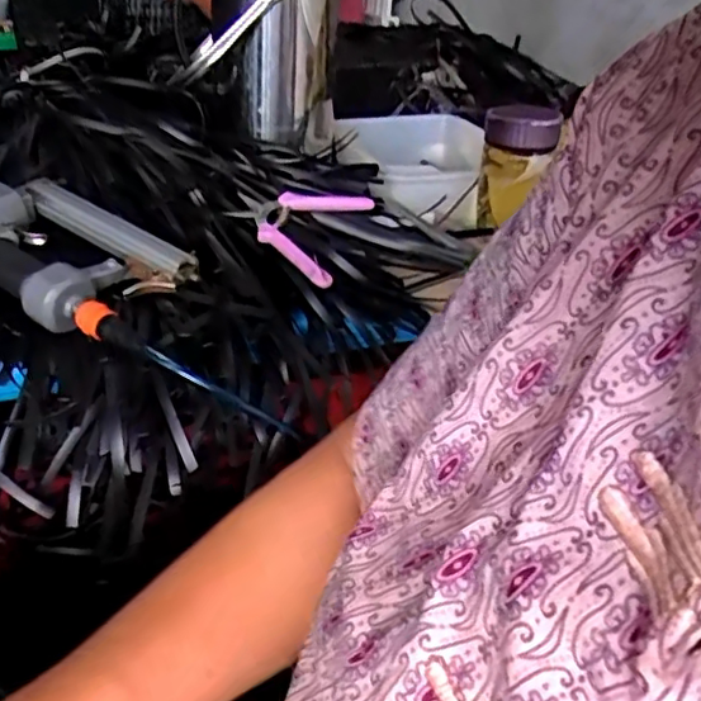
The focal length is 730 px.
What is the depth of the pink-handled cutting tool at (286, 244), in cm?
74.1
